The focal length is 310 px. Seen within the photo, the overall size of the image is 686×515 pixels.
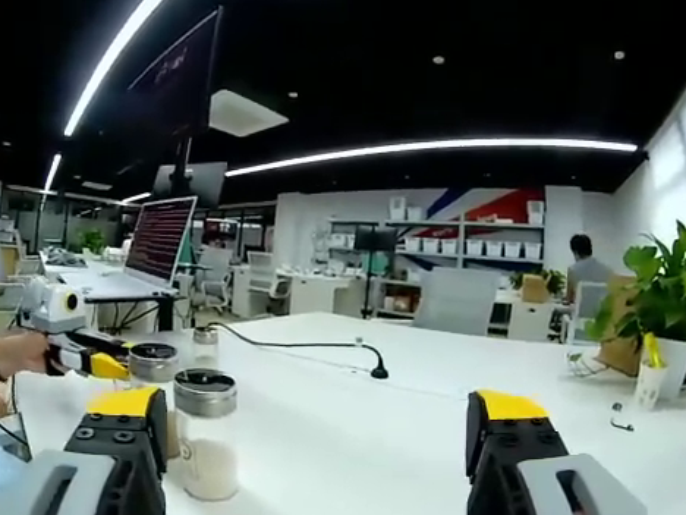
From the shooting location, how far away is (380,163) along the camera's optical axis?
532.9cm

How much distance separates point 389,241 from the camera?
4227mm

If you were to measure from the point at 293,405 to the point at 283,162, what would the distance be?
4.56 metres

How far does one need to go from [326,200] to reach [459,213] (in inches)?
99.49

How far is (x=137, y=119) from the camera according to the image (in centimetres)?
77.4

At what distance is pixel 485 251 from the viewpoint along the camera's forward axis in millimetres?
4725

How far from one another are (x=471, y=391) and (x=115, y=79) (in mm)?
3848

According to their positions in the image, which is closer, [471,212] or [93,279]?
[93,279]

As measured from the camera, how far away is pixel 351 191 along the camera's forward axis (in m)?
5.85

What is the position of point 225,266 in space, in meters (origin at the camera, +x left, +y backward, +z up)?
(1.160, -2.900, -0.088)

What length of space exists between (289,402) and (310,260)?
542.0 centimetres

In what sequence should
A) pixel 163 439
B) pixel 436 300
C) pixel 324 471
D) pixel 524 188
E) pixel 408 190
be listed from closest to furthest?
1. pixel 163 439
2. pixel 324 471
3. pixel 436 300
4. pixel 524 188
5. pixel 408 190

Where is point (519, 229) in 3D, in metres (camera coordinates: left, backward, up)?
(-2.922, -4.503, 0.447)

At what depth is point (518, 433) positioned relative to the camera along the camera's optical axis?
71 mm

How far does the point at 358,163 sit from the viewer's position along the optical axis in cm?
536.6

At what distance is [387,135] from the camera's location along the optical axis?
4017mm

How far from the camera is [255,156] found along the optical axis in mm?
4866

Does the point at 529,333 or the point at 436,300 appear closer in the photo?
the point at 436,300

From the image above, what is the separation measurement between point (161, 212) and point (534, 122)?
4.00 metres

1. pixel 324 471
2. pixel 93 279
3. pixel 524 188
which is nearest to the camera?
pixel 324 471

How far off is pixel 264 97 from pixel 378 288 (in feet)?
12.05

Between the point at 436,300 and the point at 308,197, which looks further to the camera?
the point at 308,197

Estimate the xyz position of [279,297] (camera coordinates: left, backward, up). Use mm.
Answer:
(833, -3983, -521)
